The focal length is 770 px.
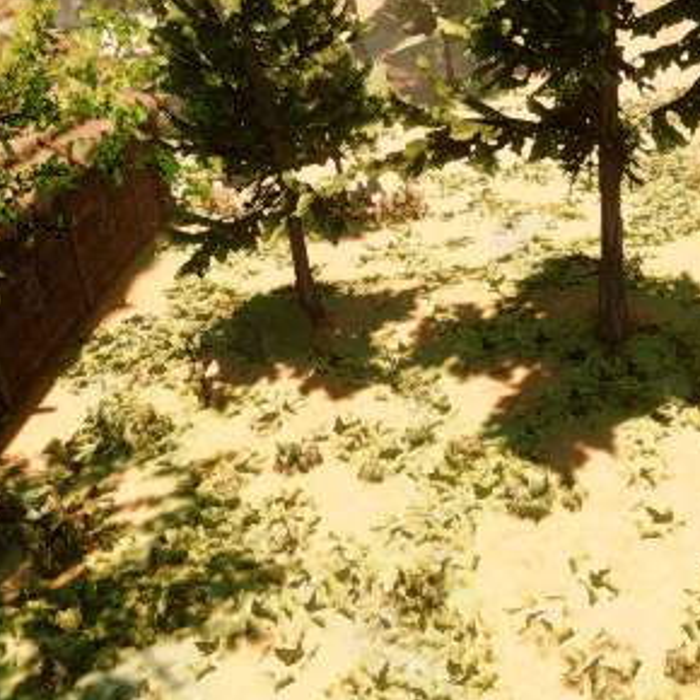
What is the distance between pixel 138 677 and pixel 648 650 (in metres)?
5.87

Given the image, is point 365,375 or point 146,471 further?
point 365,375

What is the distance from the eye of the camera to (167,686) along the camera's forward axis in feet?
31.7

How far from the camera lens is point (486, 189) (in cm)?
2240

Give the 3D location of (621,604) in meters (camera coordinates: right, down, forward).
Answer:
(3.25, 2.94, 9.45)

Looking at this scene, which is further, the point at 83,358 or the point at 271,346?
the point at 83,358

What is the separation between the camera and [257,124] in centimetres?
1408

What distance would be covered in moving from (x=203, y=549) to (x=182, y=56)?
7.36 m

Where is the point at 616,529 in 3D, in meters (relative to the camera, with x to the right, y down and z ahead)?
(3.52, 2.28, 10.29)

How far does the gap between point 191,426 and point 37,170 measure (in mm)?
5850

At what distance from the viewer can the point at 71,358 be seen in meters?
16.5

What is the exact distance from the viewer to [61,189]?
16.2 metres

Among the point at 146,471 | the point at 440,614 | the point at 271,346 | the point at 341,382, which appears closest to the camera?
the point at 440,614

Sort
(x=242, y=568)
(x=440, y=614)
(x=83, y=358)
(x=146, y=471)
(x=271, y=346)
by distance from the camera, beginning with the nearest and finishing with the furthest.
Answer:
(x=440, y=614)
(x=242, y=568)
(x=146, y=471)
(x=271, y=346)
(x=83, y=358)

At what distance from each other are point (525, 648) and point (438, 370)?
5.39 meters

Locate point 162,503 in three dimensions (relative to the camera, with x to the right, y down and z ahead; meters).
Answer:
(-2.77, 2.20, 12.36)

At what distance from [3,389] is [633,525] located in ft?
35.8

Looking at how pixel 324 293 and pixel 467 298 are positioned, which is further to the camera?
pixel 324 293

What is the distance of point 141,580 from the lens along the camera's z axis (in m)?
11.1

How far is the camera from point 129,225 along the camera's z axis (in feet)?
67.7

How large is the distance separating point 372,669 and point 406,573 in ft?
4.05

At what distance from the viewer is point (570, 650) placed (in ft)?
29.7

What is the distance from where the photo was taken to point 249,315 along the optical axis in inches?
602
